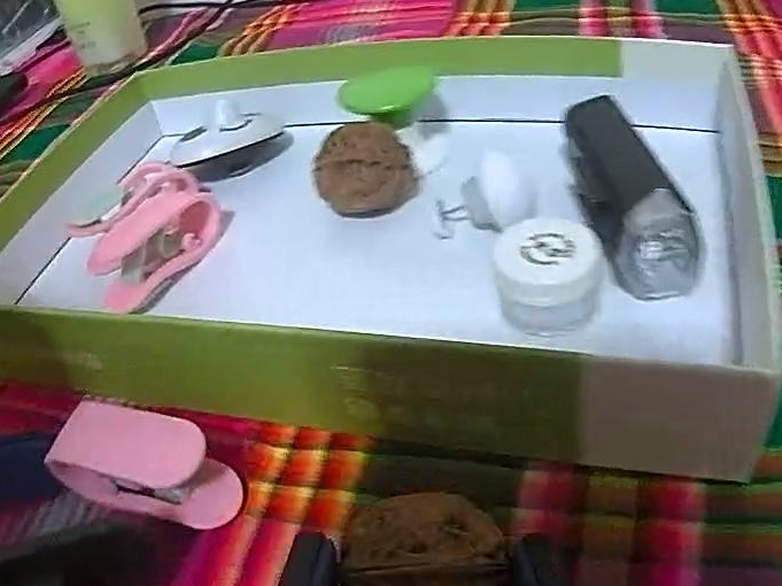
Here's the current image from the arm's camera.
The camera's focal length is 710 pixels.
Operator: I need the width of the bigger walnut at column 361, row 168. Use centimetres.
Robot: 3.0 cm
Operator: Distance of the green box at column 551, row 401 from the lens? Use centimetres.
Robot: 13.3 cm
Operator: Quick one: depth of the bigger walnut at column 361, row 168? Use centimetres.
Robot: 20.3 cm
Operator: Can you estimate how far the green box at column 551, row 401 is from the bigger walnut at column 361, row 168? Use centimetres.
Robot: 10.6 cm
